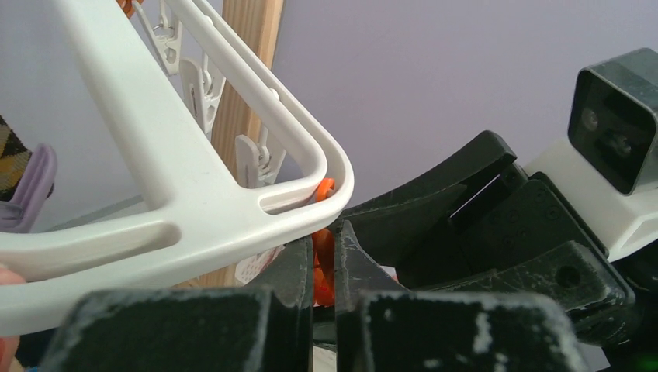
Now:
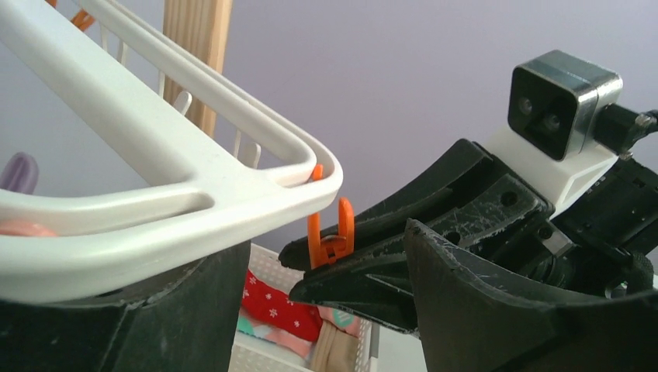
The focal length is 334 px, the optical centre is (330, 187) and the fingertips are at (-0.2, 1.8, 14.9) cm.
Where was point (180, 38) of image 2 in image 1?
[237, 11]
